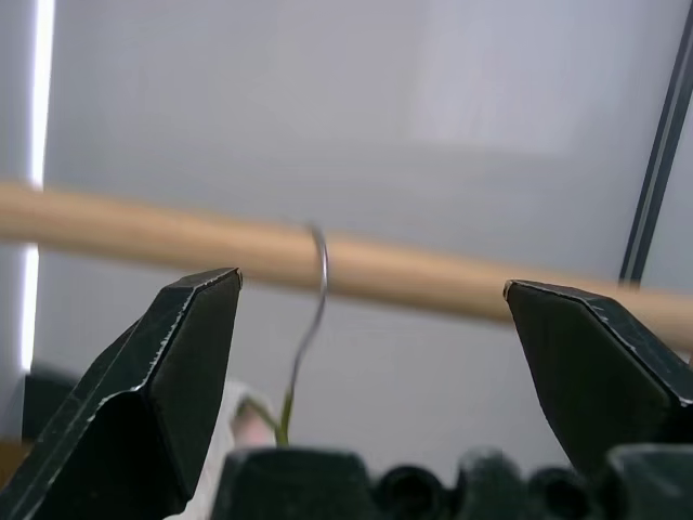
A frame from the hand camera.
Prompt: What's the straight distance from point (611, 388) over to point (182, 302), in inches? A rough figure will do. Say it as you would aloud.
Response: Three inches.

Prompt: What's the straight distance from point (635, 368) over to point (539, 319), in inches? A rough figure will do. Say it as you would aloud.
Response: One inch.

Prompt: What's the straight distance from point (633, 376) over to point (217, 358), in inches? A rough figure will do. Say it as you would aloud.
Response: Three inches.

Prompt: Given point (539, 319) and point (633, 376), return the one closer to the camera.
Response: Point (633, 376).

